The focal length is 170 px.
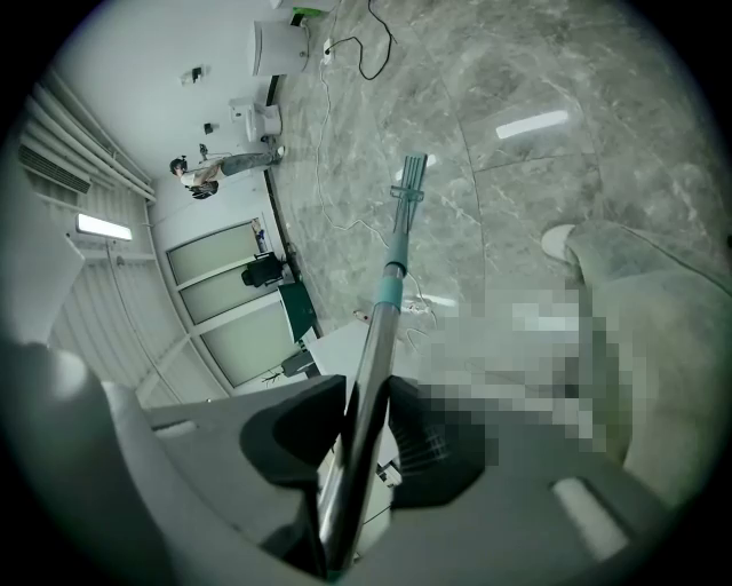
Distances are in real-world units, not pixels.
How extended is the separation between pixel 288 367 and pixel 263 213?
132.10 inches

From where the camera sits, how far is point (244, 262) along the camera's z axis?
309.6cm

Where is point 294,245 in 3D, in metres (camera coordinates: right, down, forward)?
(-1.316, -0.832, 2.913)

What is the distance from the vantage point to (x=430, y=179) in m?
0.603

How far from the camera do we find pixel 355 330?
5.163 feet

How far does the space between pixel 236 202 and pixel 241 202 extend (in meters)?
0.117

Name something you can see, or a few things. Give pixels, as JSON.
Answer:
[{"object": "silver pole", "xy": [367, 377]}]

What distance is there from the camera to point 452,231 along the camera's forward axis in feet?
2.060

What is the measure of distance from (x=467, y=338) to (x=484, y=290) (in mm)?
269

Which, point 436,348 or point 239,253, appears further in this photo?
point 239,253

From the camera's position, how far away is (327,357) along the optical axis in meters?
1.372

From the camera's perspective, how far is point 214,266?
2.812 metres

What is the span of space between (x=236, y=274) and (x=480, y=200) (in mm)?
4083

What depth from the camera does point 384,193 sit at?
832mm

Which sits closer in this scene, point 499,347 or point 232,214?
point 499,347

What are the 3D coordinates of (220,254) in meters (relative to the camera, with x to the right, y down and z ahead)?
(-2.999, -0.755, 2.845)

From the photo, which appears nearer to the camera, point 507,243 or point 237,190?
point 507,243

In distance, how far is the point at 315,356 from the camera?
1.406 metres
